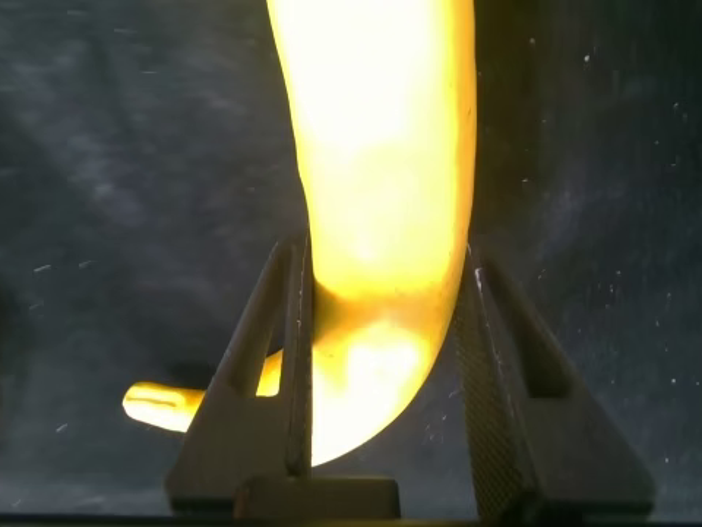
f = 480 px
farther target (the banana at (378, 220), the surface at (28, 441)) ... The surface at (28, 441).
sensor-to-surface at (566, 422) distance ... 7.4cm.
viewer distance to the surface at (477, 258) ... 11.0cm.
